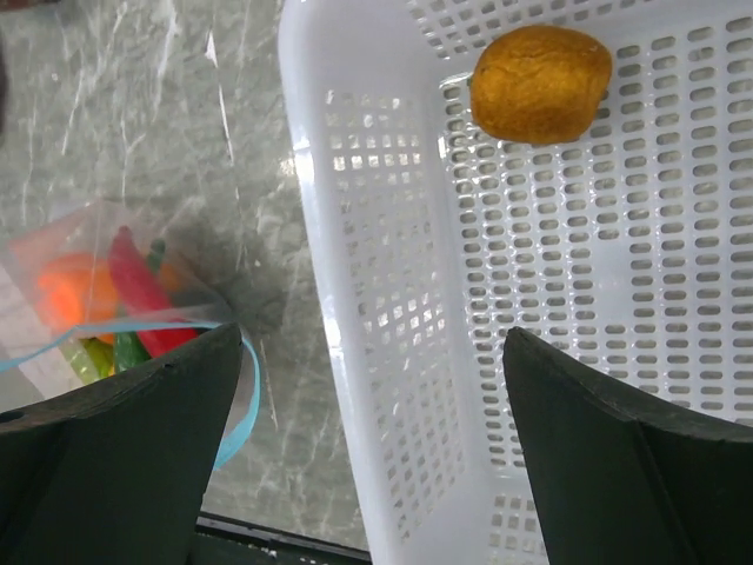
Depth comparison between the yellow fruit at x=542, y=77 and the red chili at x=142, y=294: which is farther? red chili
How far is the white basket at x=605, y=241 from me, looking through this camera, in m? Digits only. 0.264
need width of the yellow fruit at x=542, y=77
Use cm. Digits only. 6.2
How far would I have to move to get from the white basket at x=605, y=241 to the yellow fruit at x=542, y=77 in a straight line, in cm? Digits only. 10.2
